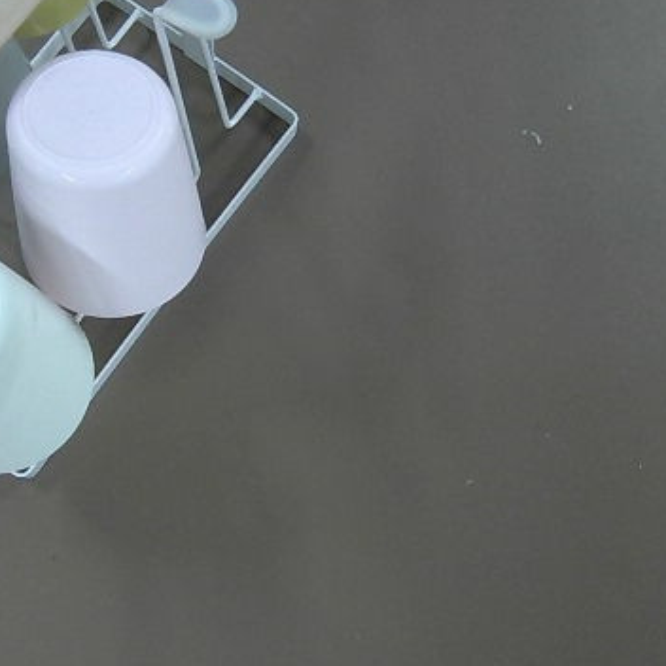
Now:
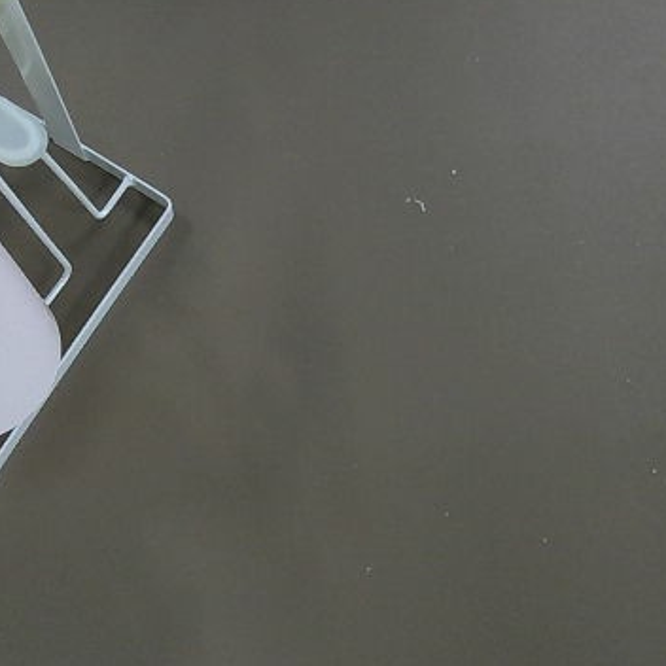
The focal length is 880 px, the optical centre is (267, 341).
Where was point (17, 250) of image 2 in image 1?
hidden
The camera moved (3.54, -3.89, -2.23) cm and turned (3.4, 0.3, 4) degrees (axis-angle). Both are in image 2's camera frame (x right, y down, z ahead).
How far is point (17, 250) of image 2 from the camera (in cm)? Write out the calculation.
In image 1: hidden, so can't triangulate
Depth by eye ≈ 44.0 cm
